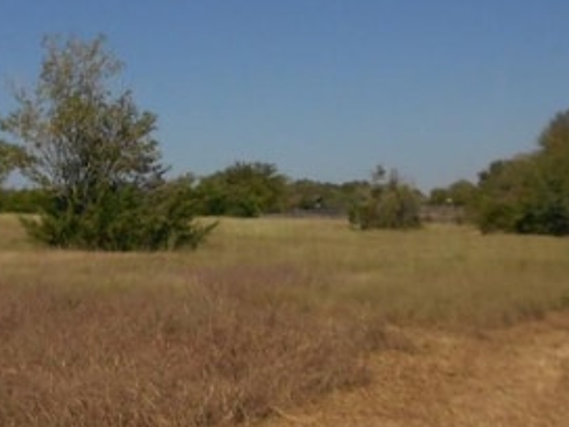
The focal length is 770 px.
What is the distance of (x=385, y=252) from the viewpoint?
74.7ft

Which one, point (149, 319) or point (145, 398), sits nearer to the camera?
point (145, 398)

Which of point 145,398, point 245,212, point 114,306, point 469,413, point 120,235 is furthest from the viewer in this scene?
point 245,212

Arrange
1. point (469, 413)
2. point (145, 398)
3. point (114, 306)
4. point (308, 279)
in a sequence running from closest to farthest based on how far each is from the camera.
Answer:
point (145, 398) < point (469, 413) < point (114, 306) < point (308, 279)

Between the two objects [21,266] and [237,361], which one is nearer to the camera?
[237,361]

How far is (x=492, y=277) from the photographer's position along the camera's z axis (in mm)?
15250

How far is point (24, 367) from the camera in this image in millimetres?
6179

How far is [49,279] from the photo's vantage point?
11.5 m

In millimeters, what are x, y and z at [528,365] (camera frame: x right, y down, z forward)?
(2990, 1855, 9267)

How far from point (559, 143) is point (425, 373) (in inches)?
1781

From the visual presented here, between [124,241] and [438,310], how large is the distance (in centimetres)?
1414

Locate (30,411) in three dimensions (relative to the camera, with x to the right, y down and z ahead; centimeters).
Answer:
(-167, 131, 526)

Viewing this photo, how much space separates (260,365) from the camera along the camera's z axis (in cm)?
719

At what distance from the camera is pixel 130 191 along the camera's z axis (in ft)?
80.9

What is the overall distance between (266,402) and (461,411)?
6.31 ft

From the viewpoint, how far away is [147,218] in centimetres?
2409

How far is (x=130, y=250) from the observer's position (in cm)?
2379

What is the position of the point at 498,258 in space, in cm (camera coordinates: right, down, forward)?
(592, 124, 2085)

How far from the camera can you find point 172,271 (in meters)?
13.4

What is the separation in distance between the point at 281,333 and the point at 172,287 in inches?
112

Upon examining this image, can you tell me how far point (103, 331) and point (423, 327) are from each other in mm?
5140

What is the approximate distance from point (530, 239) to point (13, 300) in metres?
31.2

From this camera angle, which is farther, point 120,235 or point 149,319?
point 120,235
